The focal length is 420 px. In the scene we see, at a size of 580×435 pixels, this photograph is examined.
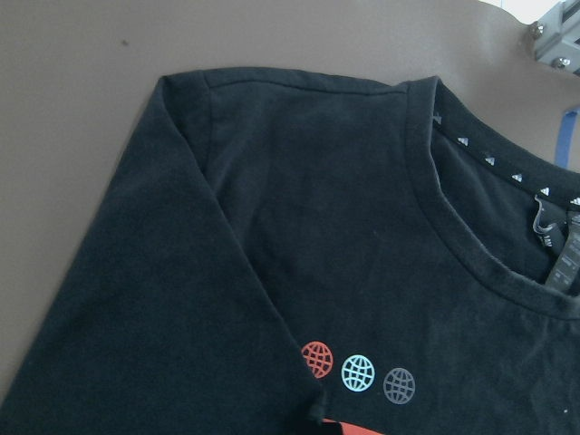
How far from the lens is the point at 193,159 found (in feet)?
0.722

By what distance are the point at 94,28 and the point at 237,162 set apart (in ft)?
0.366

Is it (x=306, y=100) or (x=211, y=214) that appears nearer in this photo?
(x=211, y=214)

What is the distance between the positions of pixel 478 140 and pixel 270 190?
0.133m

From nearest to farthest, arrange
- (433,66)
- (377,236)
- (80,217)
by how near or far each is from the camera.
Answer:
(80,217)
(377,236)
(433,66)

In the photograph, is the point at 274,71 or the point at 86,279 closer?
the point at 86,279

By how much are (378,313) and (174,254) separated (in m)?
0.109

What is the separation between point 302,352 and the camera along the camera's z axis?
0.679 feet

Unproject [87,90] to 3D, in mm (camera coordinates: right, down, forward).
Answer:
(-109, -70, 226)

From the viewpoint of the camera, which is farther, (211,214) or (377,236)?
(377,236)

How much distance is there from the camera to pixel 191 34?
246 millimetres

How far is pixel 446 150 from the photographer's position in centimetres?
25.6

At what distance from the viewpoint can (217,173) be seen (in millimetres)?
224

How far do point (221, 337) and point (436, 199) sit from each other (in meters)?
0.141

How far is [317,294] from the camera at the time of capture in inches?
8.67

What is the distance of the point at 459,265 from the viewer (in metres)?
0.241

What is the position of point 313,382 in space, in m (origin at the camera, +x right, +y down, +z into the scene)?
(0.011, 0.077, 0.200)

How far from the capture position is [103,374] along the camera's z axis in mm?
187

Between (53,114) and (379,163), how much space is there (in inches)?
7.03

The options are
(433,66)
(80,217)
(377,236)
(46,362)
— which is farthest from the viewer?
(433,66)

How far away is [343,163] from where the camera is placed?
0.243 m

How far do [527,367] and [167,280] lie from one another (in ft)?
0.660

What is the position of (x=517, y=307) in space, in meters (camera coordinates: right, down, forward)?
(0.130, 0.050, 0.241)
